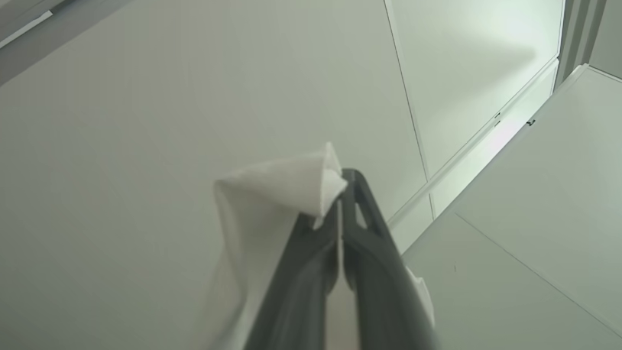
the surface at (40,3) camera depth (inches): 19
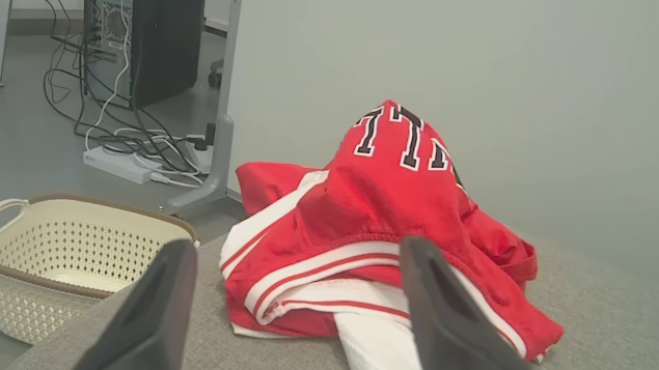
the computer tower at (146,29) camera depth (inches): 64
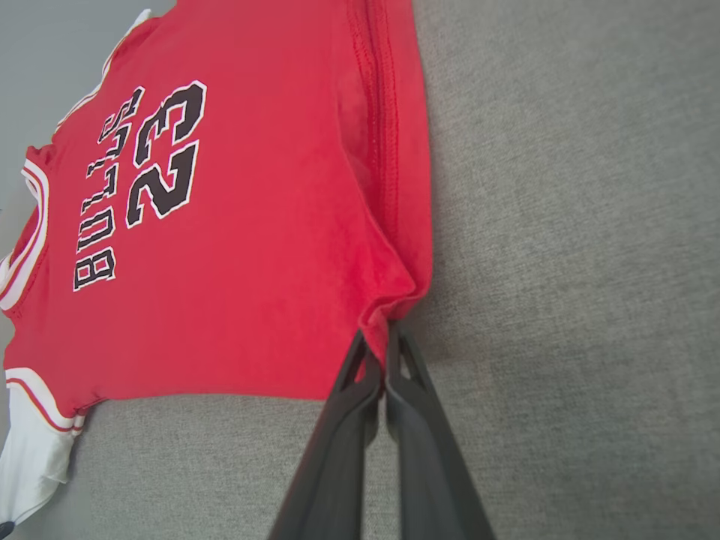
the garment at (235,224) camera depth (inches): 7
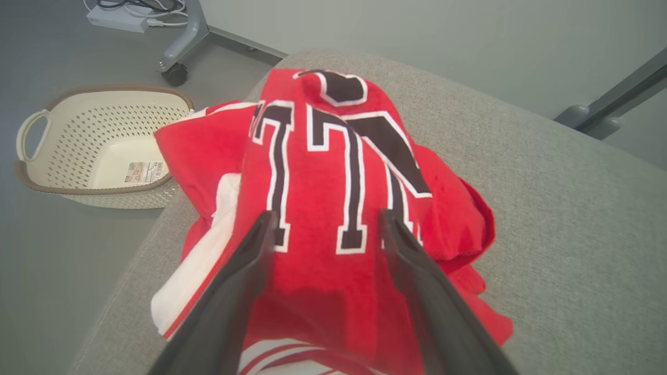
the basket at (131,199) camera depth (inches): 18
